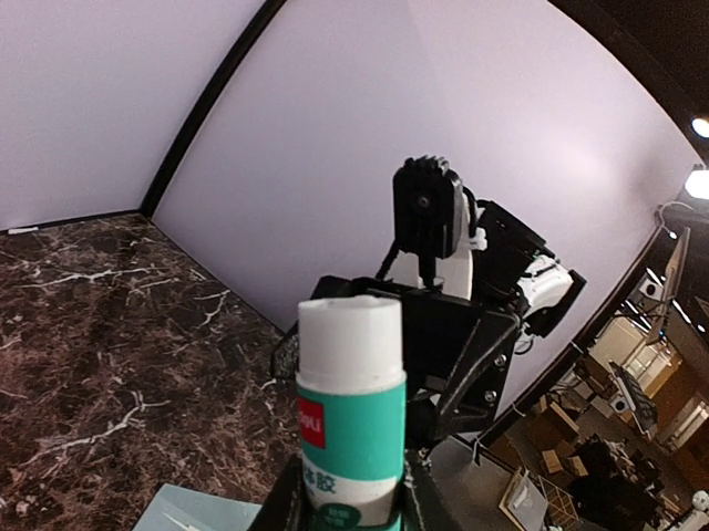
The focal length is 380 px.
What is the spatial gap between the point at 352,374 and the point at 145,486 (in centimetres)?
40.4

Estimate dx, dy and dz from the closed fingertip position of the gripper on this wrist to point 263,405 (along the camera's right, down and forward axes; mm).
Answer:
(-133, 166, 477)

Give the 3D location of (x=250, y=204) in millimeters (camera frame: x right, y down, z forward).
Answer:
(-212, -141, 830)

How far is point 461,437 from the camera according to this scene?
33.48 inches

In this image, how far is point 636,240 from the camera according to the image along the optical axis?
67.7 cm

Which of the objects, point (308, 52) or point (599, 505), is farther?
point (599, 505)

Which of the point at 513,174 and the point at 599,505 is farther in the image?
the point at 599,505

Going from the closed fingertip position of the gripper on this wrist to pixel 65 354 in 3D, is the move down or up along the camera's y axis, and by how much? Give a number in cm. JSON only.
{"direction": "down", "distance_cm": 5.8}

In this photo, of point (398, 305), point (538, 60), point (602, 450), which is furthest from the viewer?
point (602, 450)

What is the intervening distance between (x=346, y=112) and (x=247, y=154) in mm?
239

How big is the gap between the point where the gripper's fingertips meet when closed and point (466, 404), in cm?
11.7

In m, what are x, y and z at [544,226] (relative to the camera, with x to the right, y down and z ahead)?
(0.415, -0.085, 0.717)

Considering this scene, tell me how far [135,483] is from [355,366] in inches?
15.88

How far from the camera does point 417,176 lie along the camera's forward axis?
0.636 feet

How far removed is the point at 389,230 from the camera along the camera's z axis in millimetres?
783

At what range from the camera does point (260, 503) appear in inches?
15.87

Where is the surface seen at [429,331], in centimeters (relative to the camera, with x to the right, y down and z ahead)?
(4.8, 3.7, 21.4)

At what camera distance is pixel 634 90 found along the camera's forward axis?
1.992 ft

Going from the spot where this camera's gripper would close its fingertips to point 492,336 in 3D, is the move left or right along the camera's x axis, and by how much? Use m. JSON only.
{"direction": "right", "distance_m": 0.072}

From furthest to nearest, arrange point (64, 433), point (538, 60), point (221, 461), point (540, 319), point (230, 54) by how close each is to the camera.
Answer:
point (230, 54)
point (538, 60)
point (540, 319)
point (221, 461)
point (64, 433)

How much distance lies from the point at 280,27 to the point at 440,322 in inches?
31.59

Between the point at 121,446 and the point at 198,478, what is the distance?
10.0cm

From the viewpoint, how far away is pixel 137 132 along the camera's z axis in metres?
0.668

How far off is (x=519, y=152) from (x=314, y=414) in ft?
2.528

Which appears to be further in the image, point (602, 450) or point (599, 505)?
point (602, 450)

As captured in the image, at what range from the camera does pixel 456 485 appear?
2.200 feet

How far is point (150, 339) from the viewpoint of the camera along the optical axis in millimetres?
521
